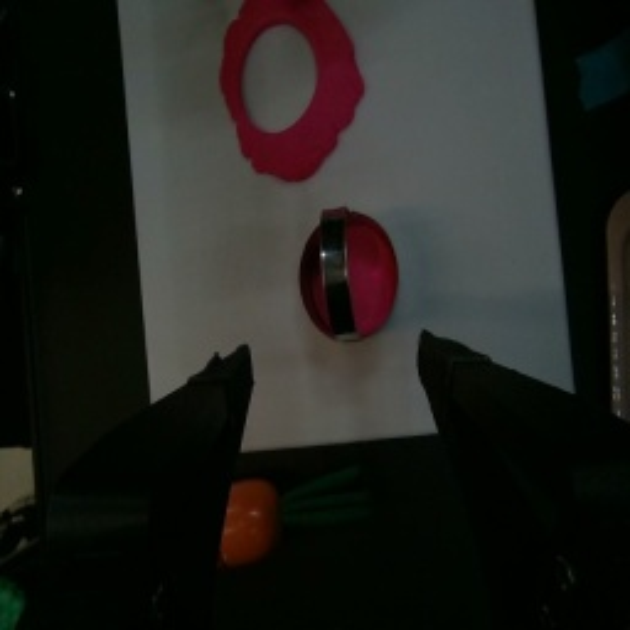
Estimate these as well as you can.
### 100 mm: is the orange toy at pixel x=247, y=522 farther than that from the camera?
Yep

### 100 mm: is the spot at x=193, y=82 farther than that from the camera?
Yep

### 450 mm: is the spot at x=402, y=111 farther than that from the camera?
Nope

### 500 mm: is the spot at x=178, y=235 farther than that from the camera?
Nope

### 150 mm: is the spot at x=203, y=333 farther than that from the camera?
Yep

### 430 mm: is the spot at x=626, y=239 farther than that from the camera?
Nope

